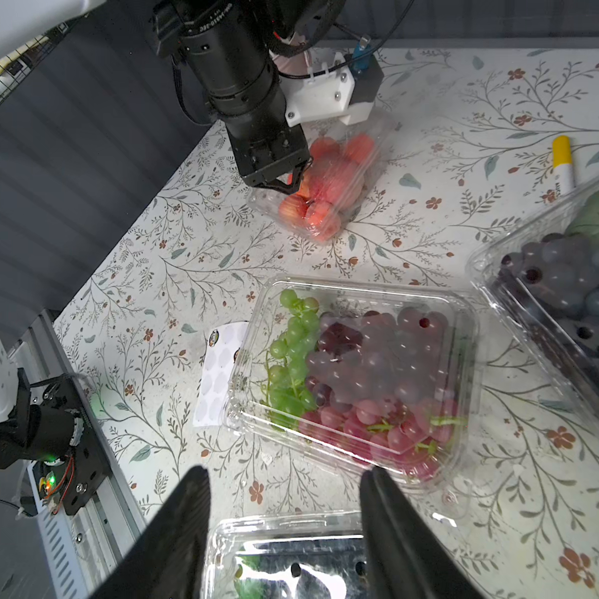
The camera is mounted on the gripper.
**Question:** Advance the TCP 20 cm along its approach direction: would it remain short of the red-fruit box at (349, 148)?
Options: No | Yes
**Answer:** Yes

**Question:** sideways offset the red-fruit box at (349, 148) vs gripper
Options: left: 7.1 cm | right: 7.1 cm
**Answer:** right: 7.1 cm

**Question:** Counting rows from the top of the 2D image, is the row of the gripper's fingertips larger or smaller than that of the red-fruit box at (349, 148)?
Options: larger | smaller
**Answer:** larger

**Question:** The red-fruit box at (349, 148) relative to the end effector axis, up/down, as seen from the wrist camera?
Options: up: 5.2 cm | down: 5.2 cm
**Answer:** up: 5.2 cm

